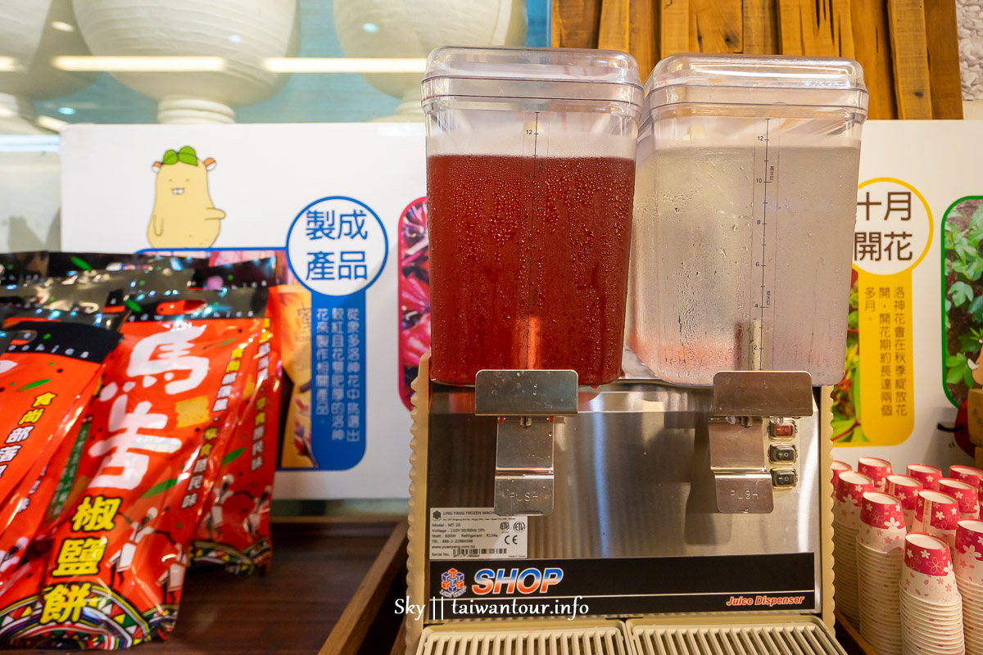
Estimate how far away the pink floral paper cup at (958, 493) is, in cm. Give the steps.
Edges: (946, 478), (978, 518)
Physical size ≈ 8.6 cm
Size in pixels = √((978 - 946)² + (518 - 478)²) = 51 px
Focal length ≈ 510 px
Depth = focal length × physical size / size in pixels = 510 × 8.6 / 51 = 86.0 cm
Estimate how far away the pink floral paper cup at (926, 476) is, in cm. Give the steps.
Edges: (906, 468), (943, 477)
Physical size ≈ 6.9 cm
Size in pixels = √((943 - 906)² + (477 - 468)²) = 38 px
Depth = focal length × physical size / size in pixels = 510 × 6.9 / 38 = 92.6 cm
